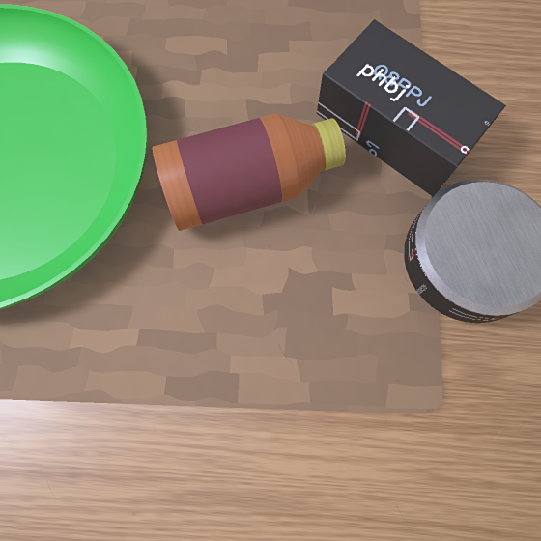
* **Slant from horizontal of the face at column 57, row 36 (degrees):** 48°
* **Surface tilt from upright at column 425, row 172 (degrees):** 0°
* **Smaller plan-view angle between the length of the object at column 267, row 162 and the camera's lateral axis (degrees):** 17°
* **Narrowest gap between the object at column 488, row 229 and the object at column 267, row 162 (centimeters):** 5.7 cm
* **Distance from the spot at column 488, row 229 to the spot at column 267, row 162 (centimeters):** 13.5 cm
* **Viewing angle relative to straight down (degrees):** 16°
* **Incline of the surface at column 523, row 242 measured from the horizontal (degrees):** 0°
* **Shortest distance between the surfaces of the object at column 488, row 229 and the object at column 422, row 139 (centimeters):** 0.5 cm
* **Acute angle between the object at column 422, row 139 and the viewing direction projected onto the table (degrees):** 50°
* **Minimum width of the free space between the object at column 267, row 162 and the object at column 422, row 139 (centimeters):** 1.5 cm
